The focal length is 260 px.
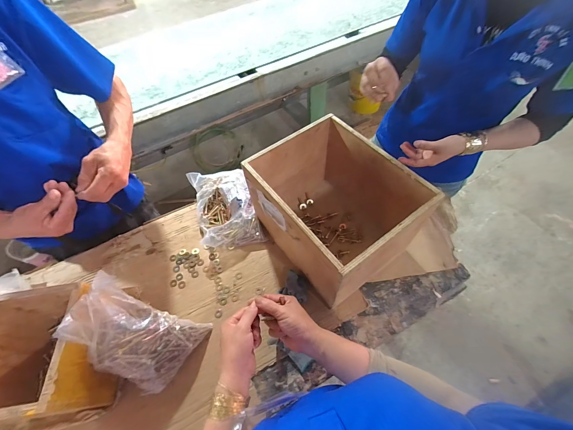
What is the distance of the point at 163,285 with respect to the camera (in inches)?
26.85

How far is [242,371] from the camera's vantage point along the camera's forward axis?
0.382 m

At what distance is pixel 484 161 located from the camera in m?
2.133

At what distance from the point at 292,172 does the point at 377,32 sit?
1.523 m

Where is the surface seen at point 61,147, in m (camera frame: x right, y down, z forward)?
(-0.493, -0.148, 0.567)

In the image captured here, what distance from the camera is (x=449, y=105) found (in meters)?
0.646

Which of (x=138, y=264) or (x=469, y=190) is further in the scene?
(x=469, y=190)

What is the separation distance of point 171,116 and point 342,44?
45.77 inches

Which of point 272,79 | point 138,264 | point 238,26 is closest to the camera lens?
point 138,264

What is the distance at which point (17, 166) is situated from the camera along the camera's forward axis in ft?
1.720

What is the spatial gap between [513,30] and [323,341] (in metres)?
0.701

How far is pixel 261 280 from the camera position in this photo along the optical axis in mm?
674

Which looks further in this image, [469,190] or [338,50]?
[469,190]

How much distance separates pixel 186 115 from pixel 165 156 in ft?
1.962

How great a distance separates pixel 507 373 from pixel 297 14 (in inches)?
106.16

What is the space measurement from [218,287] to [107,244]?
380 millimetres

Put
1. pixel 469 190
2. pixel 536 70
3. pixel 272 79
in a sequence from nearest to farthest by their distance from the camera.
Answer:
pixel 536 70 < pixel 272 79 < pixel 469 190

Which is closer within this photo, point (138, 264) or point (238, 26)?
point (138, 264)

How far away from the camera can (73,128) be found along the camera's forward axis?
0.602 metres

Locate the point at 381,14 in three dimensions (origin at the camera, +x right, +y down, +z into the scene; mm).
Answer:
(652, -1370, 1768)

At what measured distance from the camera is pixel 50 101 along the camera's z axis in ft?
1.741

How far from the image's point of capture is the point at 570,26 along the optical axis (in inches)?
19.03

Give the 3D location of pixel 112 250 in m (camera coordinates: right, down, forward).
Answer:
(-0.512, 0.103, 0.759)
